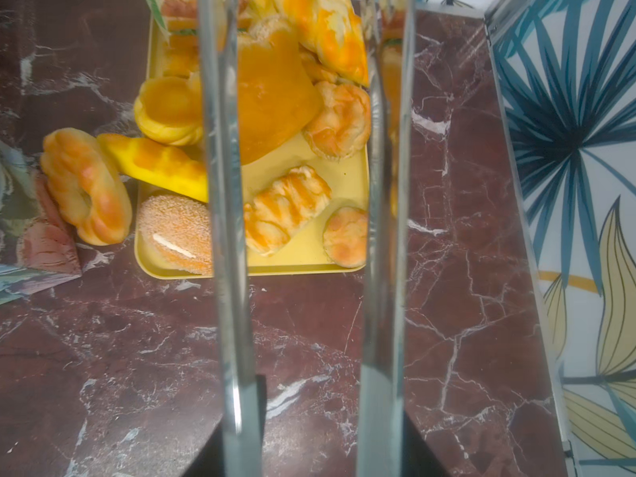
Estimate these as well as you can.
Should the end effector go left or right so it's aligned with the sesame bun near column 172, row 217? Left
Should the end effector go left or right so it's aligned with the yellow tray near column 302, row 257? Left
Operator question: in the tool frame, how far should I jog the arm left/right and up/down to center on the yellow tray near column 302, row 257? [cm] 1.6 cm to the left, then 7.9 cm down
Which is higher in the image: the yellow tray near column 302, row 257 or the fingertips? The yellow tray near column 302, row 257
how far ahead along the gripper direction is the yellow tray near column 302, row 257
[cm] ~21.7 cm
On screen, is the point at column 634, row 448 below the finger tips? Yes
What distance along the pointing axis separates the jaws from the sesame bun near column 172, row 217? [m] ~0.173 m
